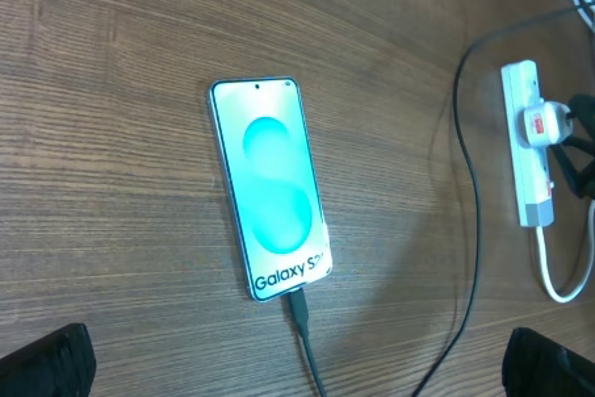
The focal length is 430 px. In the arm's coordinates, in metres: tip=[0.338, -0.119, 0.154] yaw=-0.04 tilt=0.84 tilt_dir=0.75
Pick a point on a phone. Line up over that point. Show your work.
Phone: pixel (256, 104)
Where the gripper would land: (108, 282)
Offset right in the picture ~ 0.084 m
Offset up in the picture ~ 0.113 m
Picture right, in the arm's axes = (cos(yaw), sin(yaw)) = (cos(-0.04), sin(-0.04)) = (0.999, -0.040)
Picture up, in the arm's axes = (-sin(yaw), cos(yaw)) = (0.040, 0.999)
Move = offset right * picture right + offset up * picture up = 0.084 * (0.999, -0.040) + 0.113 * (0.040, 0.999) = (0.088, 0.110) m
Goal = tip + move = (0.338, -0.119) + (0.088, 0.110) = (0.426, -0.009) m
Distance to move = sqrt(0.088**2 + 0.110**2) = 0.141 m
Lined up before moving (within 0.02 m)? 0.141 >= 0.02, so no
